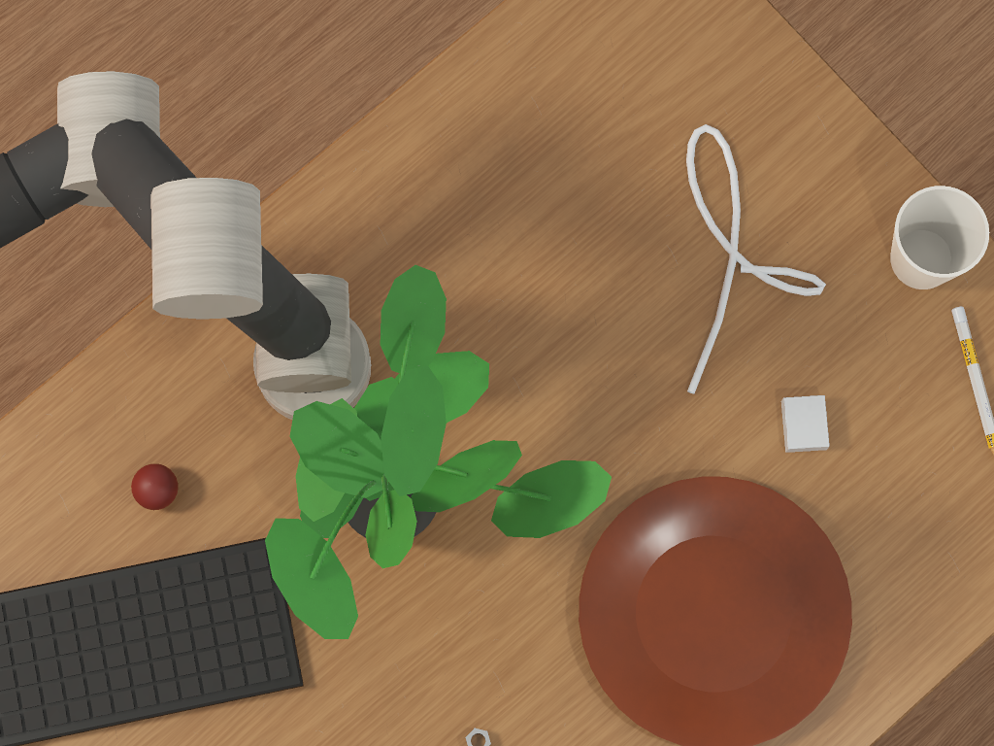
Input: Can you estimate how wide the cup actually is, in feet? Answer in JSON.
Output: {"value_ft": 0.3}
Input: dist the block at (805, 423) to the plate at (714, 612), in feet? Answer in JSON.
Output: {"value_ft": 0.6}
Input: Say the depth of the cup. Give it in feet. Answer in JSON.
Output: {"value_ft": 7.1}
